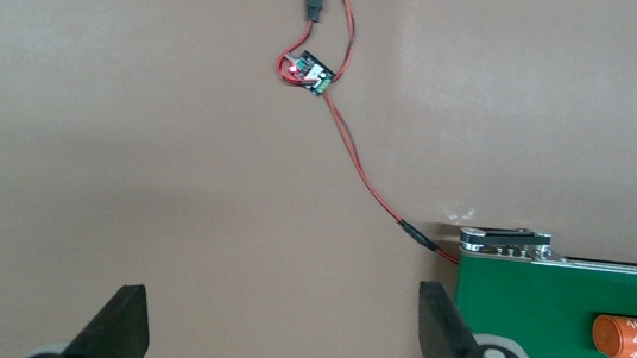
Q1. What's the offset between my fingertips and the small circuit board at (x=309, y=69), per axis of my own frame? A rough figure will do.
A1. right: 3 millimeters / up: 88 millimeters / forward: 408 millimeters

